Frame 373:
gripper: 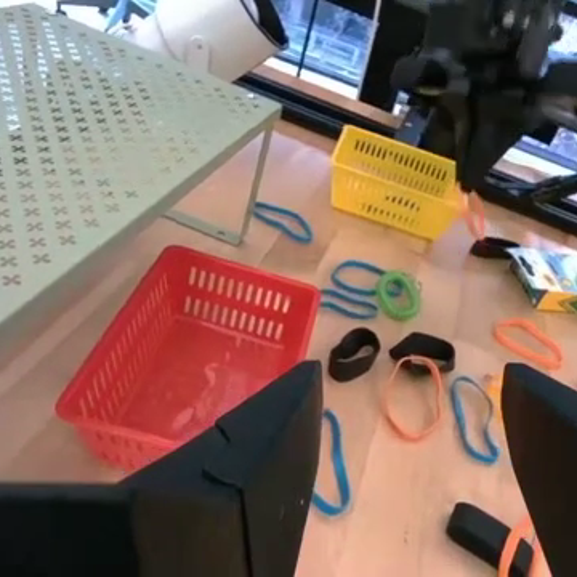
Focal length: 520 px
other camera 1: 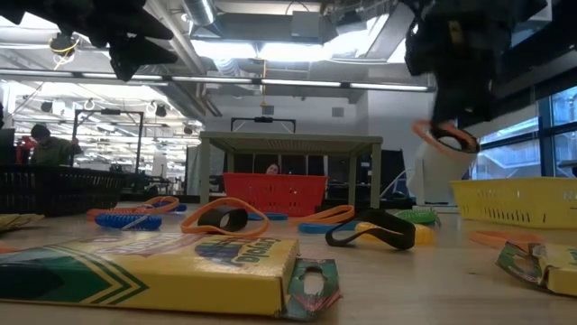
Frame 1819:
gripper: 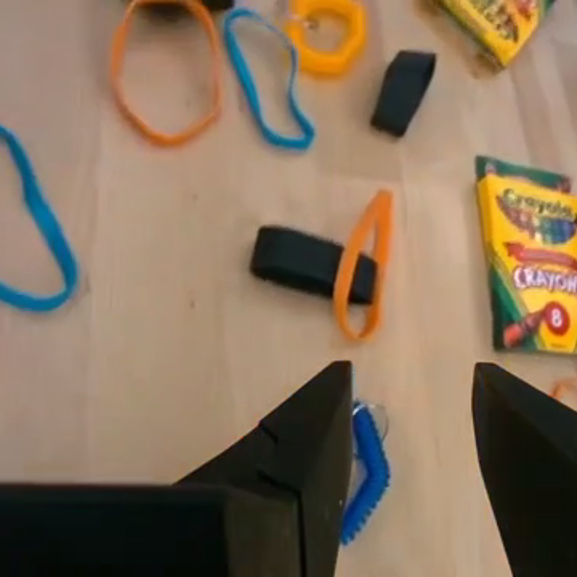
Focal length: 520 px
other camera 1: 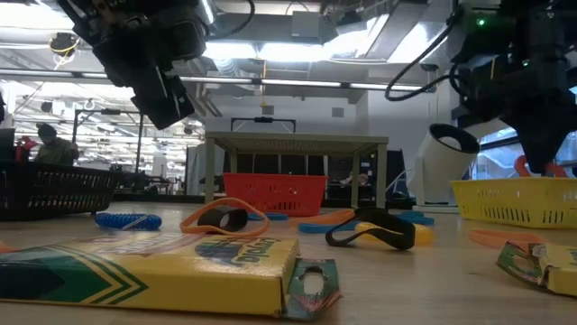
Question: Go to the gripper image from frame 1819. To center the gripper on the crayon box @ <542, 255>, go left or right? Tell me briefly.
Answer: Should be right.

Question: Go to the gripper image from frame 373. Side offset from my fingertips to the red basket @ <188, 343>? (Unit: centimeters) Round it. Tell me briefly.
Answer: Close to 14 cm left.

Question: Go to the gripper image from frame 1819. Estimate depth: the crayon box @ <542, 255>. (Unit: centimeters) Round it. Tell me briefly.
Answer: Maybe 28 cm.

